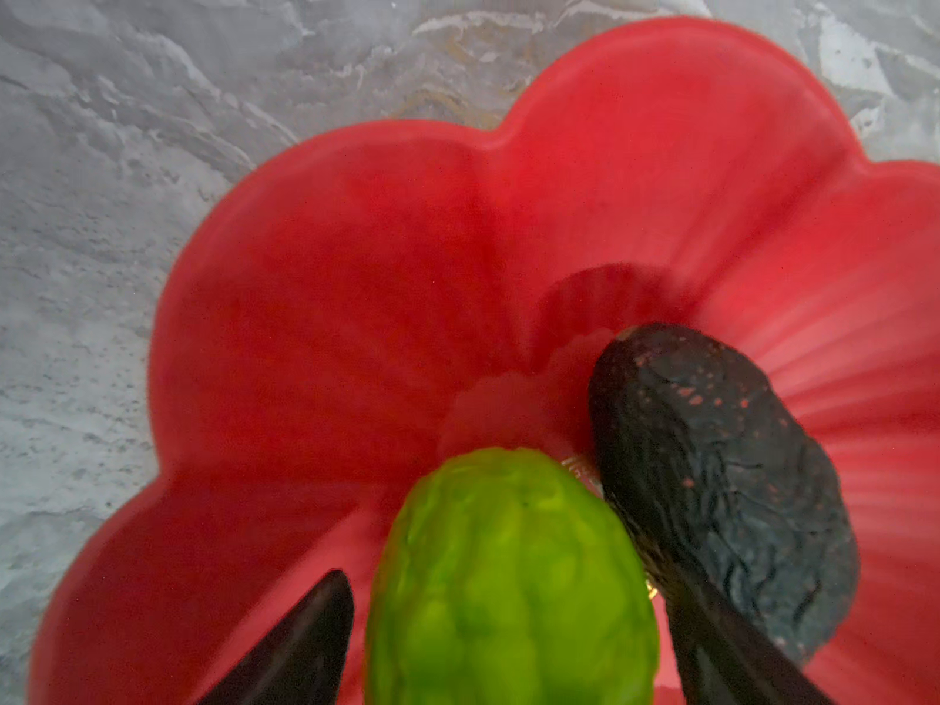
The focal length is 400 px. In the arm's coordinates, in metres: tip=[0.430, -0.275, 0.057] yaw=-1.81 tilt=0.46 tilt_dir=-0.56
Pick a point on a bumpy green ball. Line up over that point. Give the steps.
Bumpy green ball: at (514, 610)
Where the gripper would land: (506, 591)
Error right in the picture ≈ -0.001 m
Error up in the picture ≈ 0.009 m (as if seen from straight overhead; perspective puts the point's pixel below the landing spot)
Picture right, in the arm's axes = (cos(yaw), sin(yaw)) = (cos(-1.81), sin(-1.81)) = (-0.237, -0.972)
Picture up, in the arm's axes = (-sin(yaw), cos(yaw)) = (0.972, -0.237)
Move = error right × picture right + error up × picture up = -0.001 × (-0.237, -0.972) + 0.009 × (0.972, -0.237) = (0.009, -0.001) m
Target = tip + move = (0.430, -0.275) + (0.009, -0.001) = (0.439, -0.276) m
Length of the move = √(0.009² + (-0.001)²) = 0.009 m
Lined up before the move (within 0.02 m)? 0.009 < 0.02, so yes
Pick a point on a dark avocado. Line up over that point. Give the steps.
Dark avocado: at (721, 488)
Where the gripper would land: (506, 591)
Error right in the picture ≈ 0.045 m
Error up in the picture ≈ 0.025 m
Picture right, in the arm's axes = (cos(yaw), sin(yaw)) = (cos(-1.81), sin(-1.81)) = (-0.237, -0.972)
Picture up, in the arm's axes = (-sin(yaw), cos(yaw)) = (0.972, -0.237)
Move = error right × picture right + error up × picture up = 0.045 × (-0.237, -0.972) + 0.025 × (0.972, -0.237) = (0.014, -0.050) m
Target = tip + move = (0.430, -0.275) + (0.014, -0.050) = (0.444, -0.325) m
Length of the move = √(0.014² + (-0.050)²) = 0.052 m
Lined up before the move (within 0.02 m)? 0.052 ≥ 0.02, so no
